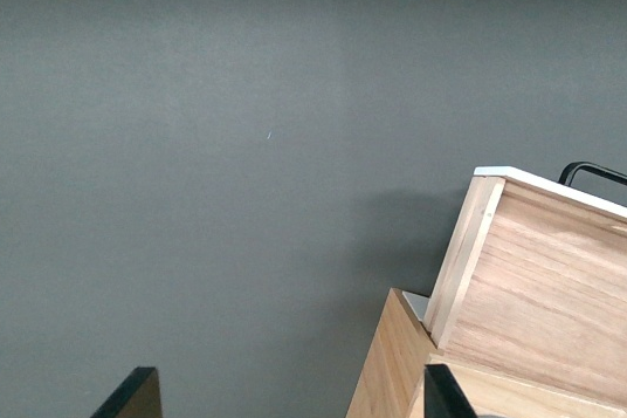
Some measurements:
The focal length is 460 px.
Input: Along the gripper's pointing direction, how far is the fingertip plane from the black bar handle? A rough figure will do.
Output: Something like 11 inches.
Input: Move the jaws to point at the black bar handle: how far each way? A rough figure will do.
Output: 10 inches to the right and 4 inches up, roughly.
